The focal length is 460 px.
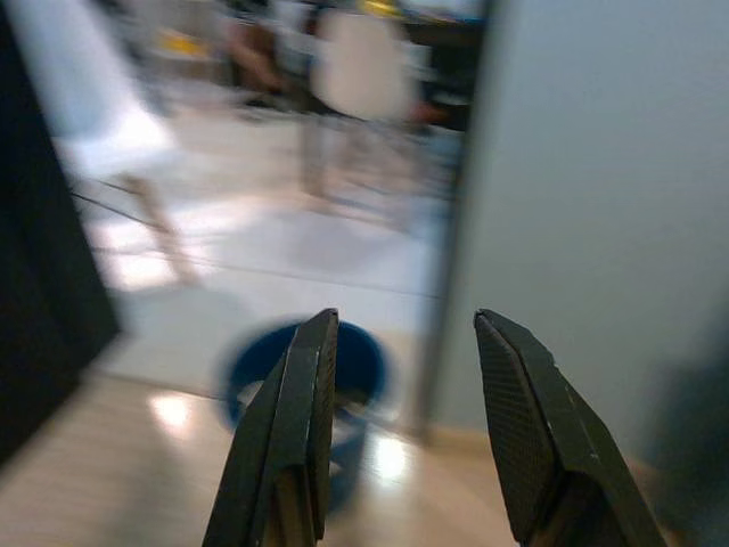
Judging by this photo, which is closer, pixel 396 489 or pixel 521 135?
pixel 521 135

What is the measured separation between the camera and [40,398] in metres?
0.920

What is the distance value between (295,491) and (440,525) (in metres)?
0.882

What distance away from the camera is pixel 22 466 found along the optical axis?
0.894 metres

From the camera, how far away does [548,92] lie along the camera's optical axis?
0.546 meters

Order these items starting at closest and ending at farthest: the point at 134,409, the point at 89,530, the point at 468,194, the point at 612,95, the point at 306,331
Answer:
the point at 306,331 < the point at 612,95 < the point at 468,194 < the point at 89,530 < the point at 134,409

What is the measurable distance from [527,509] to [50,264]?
3.501 ft

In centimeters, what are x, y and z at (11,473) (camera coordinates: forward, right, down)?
(87.9, -67.6, 39.3)

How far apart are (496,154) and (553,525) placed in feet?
1.900

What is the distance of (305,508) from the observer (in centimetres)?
7.3

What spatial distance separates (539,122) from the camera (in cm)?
56.7

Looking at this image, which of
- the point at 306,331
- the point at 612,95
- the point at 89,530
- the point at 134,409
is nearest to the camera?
the point at 306,331

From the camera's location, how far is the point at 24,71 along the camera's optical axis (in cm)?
84.1

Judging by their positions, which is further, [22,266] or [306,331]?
[22,266]

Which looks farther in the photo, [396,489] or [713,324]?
[396,489]

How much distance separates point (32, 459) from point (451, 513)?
82.1 centimetres

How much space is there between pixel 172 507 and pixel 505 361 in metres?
0.945

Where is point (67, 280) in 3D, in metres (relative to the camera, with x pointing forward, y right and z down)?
(0.962, -0.626, 0.028)

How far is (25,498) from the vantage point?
84.9 centimetres

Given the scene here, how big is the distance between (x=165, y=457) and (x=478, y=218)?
768mm

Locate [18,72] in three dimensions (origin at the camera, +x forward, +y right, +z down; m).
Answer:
(0.833, -0.629, -0.352)

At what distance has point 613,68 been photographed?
0.517 m

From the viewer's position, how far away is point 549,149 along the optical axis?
583mm
